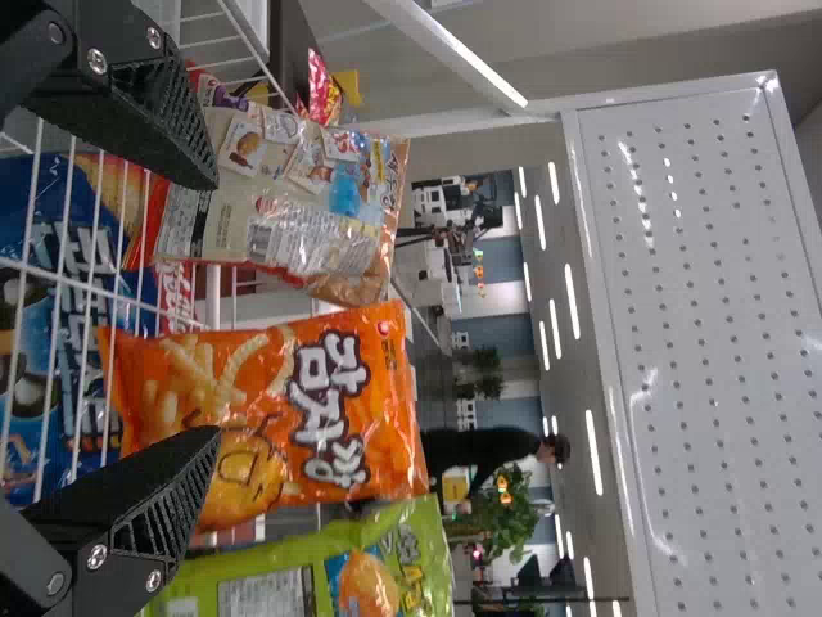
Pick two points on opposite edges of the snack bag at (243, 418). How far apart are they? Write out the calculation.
Actual span ≈ 20.8 cm
Opposite edges: (123, 436), (409, 394)
Span in the image = √((409 - 123)² + (436 - 394)²) = 289 px
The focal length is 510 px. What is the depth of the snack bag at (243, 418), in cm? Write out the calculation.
Distance = focal length · actual span / span in the image = 510 · 20.8 / 289 = 36.7 cm
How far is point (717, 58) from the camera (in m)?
1.861
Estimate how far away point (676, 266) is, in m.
0.418
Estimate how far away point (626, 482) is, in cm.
38.8
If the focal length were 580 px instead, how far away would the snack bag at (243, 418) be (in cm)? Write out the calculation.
Distance = focal length · actual span / span in the image = 580 · 20.8 / 289 = 41.7 cm
